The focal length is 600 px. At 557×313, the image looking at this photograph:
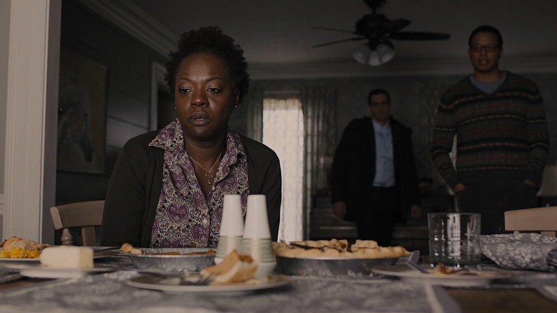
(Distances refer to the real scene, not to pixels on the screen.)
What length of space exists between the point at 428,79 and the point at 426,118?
593mm

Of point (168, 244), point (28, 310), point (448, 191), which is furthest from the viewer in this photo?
point (448, 191)

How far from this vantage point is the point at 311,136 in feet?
30.3

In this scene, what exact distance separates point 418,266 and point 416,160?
8.05 m

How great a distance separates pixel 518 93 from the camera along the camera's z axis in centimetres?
303

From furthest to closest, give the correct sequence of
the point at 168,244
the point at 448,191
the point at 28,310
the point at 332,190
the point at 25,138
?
the point at 448,191 → the point at 332,190 → the point at 25,138 → the point at 168,244 → the point at 28,310

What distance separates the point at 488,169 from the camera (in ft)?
9.88

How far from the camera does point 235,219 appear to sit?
102 centimetres

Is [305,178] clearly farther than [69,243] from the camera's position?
Yes

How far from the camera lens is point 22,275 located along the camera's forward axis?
3.33ft

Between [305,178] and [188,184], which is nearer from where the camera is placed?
[188,184]

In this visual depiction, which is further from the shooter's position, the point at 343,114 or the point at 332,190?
the point at 343,114

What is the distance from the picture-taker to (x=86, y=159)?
5488mm

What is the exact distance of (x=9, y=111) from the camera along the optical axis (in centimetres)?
287

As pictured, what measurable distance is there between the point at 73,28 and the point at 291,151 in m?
4.73

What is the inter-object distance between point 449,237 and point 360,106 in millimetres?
8026

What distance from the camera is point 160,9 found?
6361mm

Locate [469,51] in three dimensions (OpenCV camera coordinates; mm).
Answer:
(989, -544, 3148)

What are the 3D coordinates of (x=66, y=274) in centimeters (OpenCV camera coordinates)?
(-35, 19, 99)

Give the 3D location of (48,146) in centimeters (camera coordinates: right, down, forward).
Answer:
(-113, -5, 293)

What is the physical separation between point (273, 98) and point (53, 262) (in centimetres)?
847

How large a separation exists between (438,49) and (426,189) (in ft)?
6.18

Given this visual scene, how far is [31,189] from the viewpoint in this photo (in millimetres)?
2866
